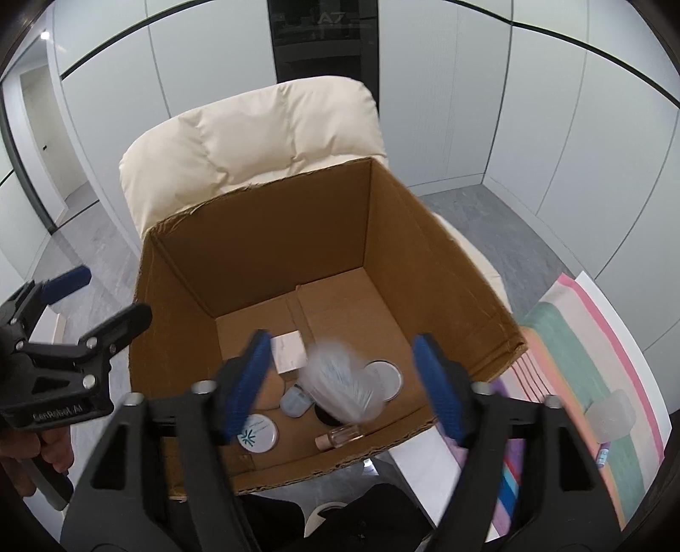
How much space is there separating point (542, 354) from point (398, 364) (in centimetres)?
23.6

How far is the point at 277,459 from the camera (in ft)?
0.887

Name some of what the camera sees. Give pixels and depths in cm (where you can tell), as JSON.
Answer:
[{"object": "cardboard box", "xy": [255, 255], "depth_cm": 34.7}, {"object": "cream padded chair", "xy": [255, 140], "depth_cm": 42.2}, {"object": "blurred clear plastic packet", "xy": [340, 382]}]

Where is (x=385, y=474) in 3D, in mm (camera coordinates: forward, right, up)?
(548, 120, -573)

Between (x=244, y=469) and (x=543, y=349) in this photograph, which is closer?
(x=244, y=469)

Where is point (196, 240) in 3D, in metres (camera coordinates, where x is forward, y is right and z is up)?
(0.285, -0.177, 0.034)

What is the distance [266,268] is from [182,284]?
12.8 centimetres

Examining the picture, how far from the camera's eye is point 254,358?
0.094 meters

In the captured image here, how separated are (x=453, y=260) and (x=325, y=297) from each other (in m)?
0.245

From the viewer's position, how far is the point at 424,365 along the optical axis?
96mm

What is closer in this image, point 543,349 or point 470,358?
point 470,358

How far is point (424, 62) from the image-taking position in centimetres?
75.9

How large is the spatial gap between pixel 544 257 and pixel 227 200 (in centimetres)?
134.6

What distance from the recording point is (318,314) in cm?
40.9

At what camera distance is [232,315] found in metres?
0.414

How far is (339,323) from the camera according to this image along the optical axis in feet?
1.317

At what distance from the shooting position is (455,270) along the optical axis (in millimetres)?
233

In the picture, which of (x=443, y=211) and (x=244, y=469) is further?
(x=443, y=211)
